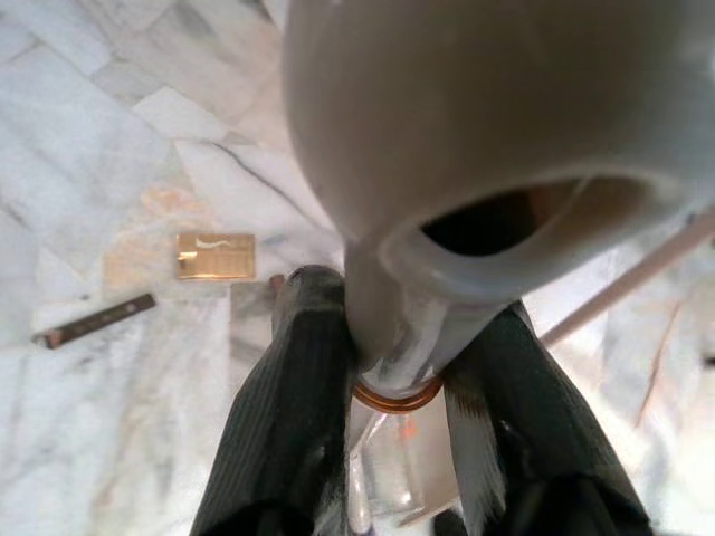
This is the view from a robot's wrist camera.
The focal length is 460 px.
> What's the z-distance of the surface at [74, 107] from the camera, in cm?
91.5 centimetres or so.
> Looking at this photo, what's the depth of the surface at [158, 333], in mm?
Somewhere near 776 millimetres.
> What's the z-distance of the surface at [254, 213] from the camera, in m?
The surface at [254, 213] sits about 0.911 metres away.
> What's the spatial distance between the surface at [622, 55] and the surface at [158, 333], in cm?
Estimated: 82.4 centimetres.
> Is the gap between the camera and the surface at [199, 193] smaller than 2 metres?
Yes.
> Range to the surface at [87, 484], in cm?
Somewhere near 66.8 centimetres.
